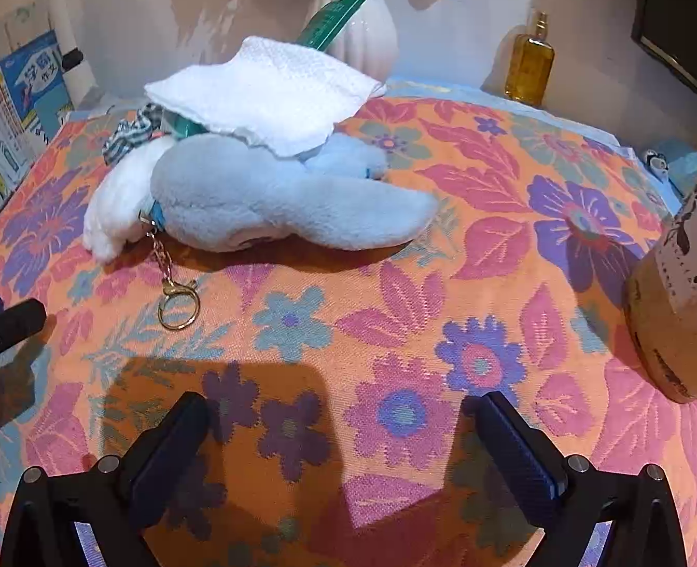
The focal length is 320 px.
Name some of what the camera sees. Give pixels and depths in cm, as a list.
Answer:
- shiny gold metal clasp (178, 304): 13.6 cm

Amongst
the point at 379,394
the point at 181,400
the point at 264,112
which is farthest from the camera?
the point at 264,112

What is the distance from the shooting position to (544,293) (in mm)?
139

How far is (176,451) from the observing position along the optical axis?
2.97 inches

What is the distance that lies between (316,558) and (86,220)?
21.3cm

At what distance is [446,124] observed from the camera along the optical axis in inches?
9.25

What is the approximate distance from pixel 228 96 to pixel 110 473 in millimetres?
165

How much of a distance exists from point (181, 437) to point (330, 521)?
5.6cm

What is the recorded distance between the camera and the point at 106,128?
0.276 meters

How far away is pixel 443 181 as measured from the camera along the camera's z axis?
188 mm

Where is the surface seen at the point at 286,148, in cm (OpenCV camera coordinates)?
(-2.6, -5.7, 12.5)

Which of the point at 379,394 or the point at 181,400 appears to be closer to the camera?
the point at 181,400

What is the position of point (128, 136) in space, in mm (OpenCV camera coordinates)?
(-123, -86, 137)

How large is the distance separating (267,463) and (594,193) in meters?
0.284

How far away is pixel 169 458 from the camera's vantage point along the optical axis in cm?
7.1

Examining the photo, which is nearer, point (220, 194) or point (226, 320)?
point (220, 194)

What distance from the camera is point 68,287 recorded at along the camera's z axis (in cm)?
14.3

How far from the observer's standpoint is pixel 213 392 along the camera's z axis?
0.112 meters
